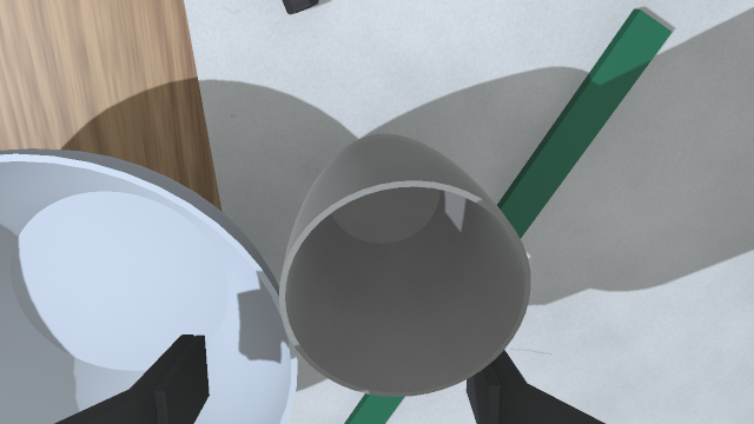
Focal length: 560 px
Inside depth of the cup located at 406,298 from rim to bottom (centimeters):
5.2
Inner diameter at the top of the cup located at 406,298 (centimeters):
4.5
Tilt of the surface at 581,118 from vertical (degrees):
90
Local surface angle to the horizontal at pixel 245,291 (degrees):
49
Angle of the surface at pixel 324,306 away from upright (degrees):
5
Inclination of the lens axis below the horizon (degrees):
65
